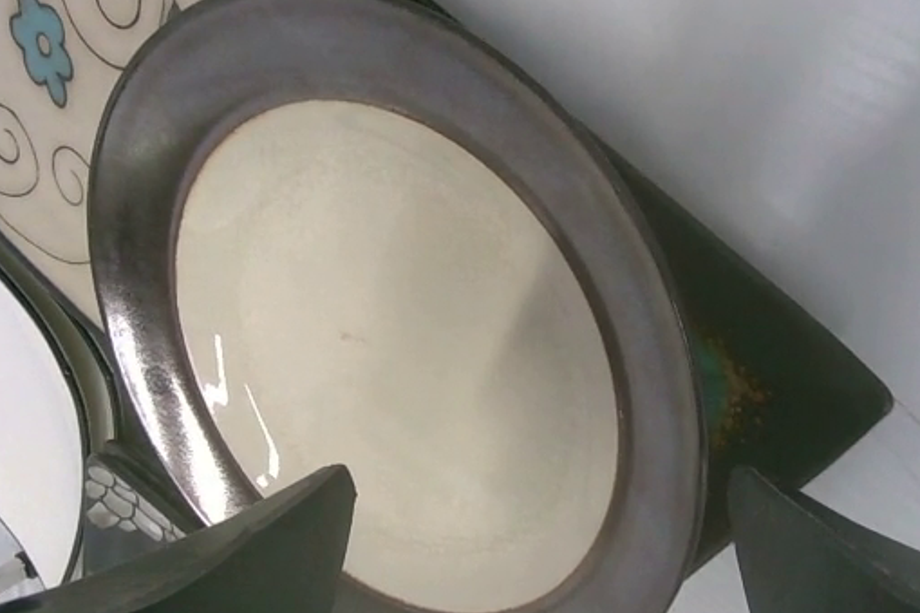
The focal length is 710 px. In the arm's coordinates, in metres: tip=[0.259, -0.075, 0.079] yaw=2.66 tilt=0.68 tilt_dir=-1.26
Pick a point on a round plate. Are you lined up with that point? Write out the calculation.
Round plate: at (244, 53)
Going straight down, the gripper lands at: (614, 411)
Error right in the image ≈ -0.099 m
Error up in the image ≈ 0.084 m
Image right, in the arm's axes = (cos(yaw), sin(yaw)) = (cos(2.66), sin(2.66)) = (-0.886, 0.463)
Image up, in the arm's axes = (-sin(yaw), cos(yaw)) = (-0.463, -0.886)
Move = error right × image right + error up × image up = -0.099 × (-0.886, 0.463) + 0.084 × (-0.463, -0.886) = (0.049, -0.120) m
Goal = tip + move = (0.259, -0.075) + (0.049, -0.120) = (0.308, -0.195) m
Distance to move = √(0.049² + (-0.120)²) = 0.130 m
Lined up (within 0.02 m)? 0.130 ≥ 0.02, so no
